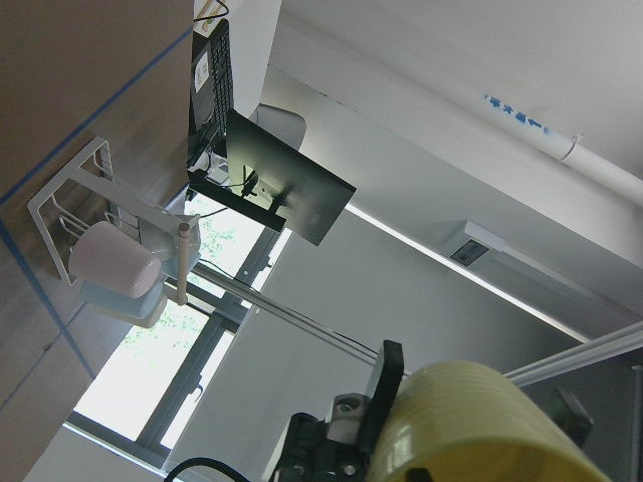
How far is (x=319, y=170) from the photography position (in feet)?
3.210

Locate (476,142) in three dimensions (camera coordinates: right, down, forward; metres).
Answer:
(0.804, -0.528, 2.428)

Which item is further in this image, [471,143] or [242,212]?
[471,143]

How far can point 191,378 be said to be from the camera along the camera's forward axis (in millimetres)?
2555

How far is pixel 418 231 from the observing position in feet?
9.401

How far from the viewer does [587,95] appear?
8.269ft

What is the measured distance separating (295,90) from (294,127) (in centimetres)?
22.2

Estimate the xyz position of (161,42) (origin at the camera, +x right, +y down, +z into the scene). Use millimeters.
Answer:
(-223, -279, 648)

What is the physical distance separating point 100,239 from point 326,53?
2.123 m

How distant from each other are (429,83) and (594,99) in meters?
0.918

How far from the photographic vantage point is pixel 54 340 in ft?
2.676

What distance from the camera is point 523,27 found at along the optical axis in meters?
2.386

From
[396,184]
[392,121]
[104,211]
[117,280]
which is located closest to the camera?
[117,280]

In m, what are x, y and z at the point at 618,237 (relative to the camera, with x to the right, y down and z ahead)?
(1.536, -0.032, 2.415)

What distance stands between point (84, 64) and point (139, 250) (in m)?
0.217

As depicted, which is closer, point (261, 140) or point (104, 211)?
point (104, 211)

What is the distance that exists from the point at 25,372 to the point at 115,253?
1.260ft

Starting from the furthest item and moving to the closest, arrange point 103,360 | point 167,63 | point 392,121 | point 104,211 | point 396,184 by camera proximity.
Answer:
point 396,184, point 392,121, point 103,360, point 104,211, point 167,63

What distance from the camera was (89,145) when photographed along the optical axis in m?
0.601

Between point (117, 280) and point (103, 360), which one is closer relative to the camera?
point (117, 280)

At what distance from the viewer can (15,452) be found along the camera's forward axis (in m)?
0.902

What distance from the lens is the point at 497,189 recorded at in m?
2.347

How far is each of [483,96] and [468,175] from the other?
1.397 ft
